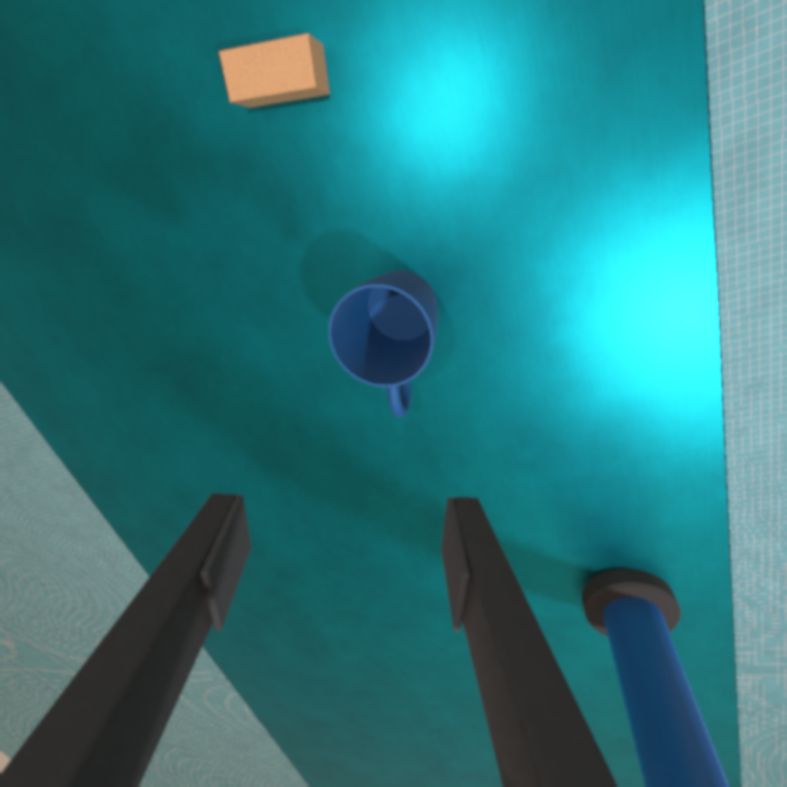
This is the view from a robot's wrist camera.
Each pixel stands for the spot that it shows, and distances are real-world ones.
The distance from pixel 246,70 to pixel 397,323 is 0.202 meters.
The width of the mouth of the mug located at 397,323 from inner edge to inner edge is 0.070 meters.
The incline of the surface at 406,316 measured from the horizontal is 0 degrees.
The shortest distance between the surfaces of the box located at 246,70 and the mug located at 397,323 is 0.126 meters.
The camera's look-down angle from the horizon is 61 degrees.
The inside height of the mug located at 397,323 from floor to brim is 0.077 meters.
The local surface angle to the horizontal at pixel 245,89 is 1 degree.
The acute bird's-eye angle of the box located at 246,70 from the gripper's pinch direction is 8 degrees.
